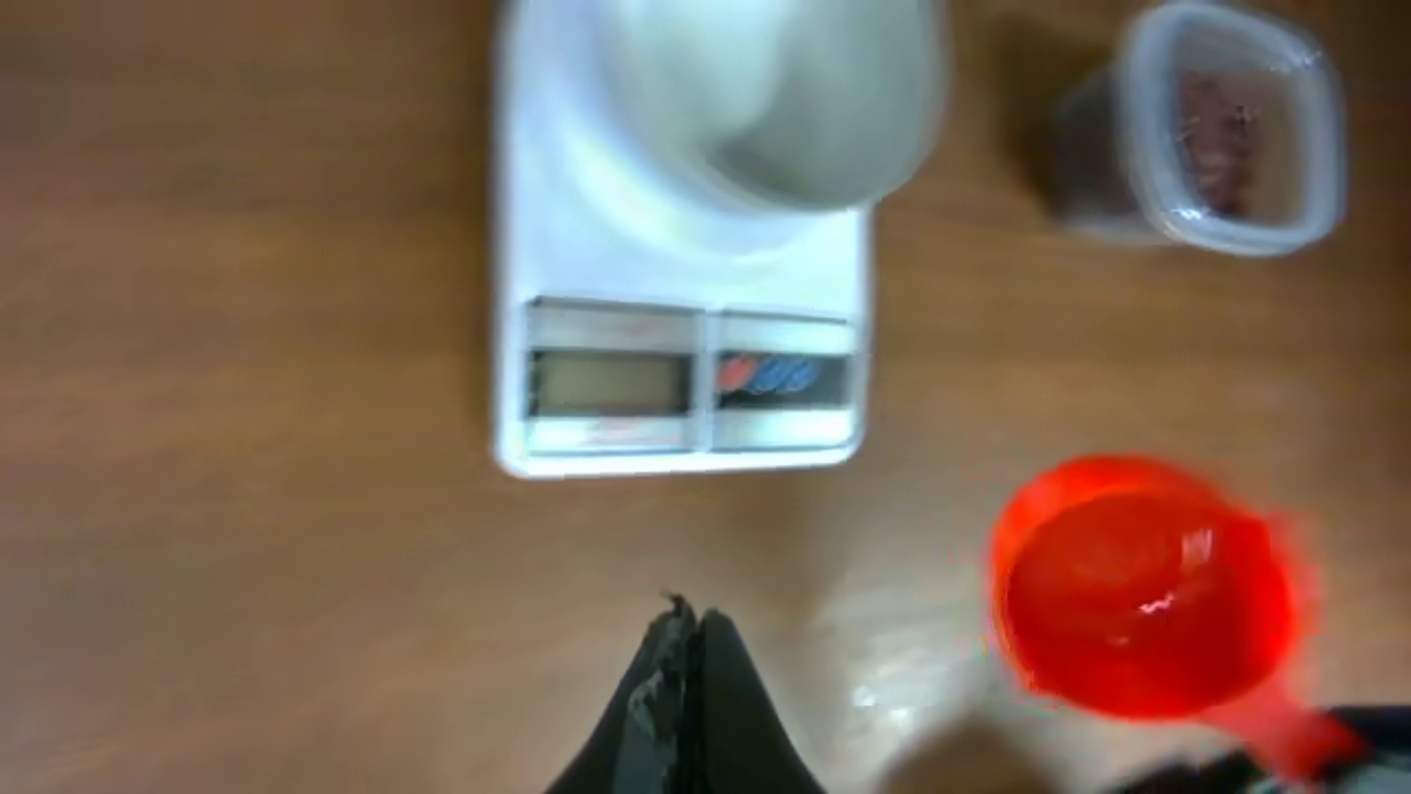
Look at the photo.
is the display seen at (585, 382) more than 1 centimetre across
True or false?
true
How should the scale seen at (684, 305) be displaced, using the camera's left/right, up/down and forward/back directions, so that it sits where the display seen at (585, 382) is? Report lengths in centimeters. Count right and down and forward as positive.
[-3.5, 3.0, -1.5]
